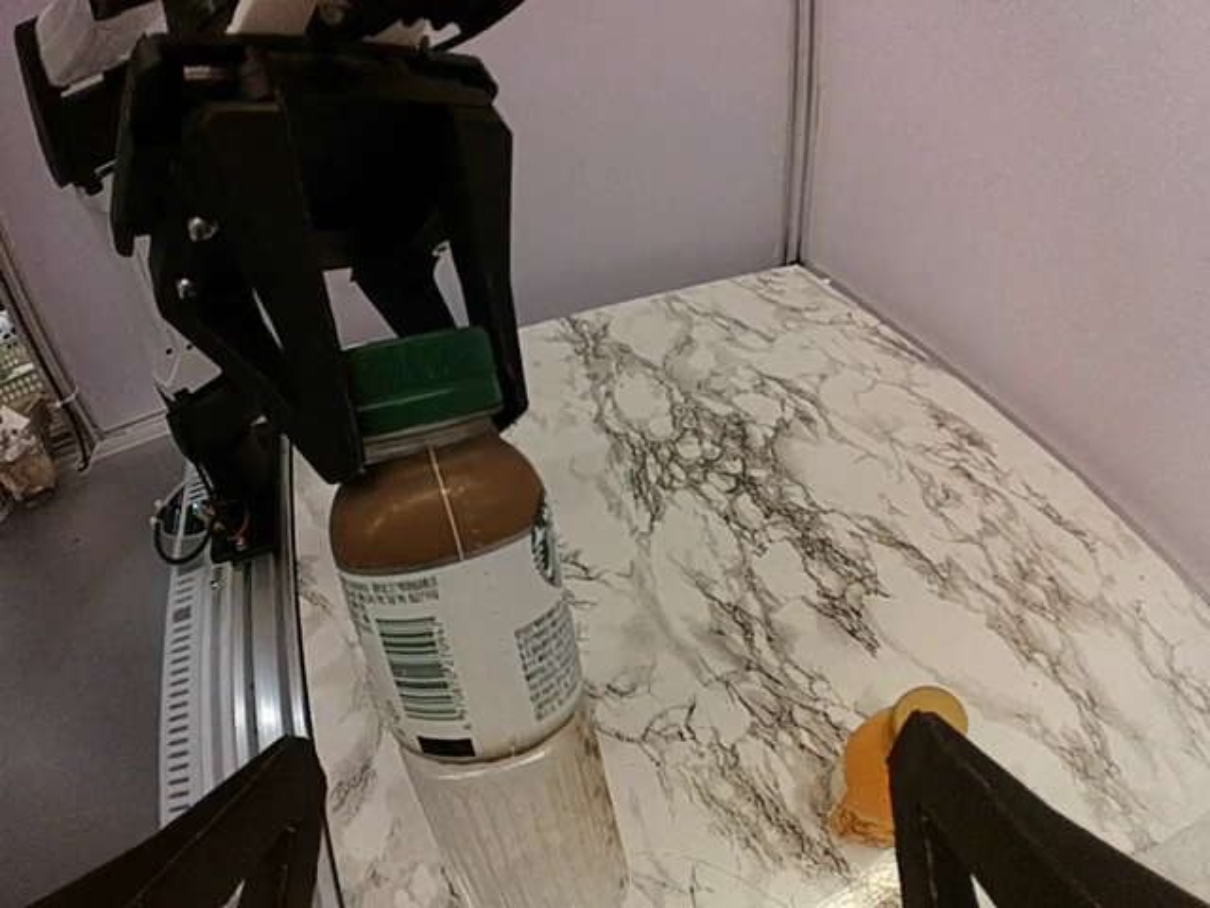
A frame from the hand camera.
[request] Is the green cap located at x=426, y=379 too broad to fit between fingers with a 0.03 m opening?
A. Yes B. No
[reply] B
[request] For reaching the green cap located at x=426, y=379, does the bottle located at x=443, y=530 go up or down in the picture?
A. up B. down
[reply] A
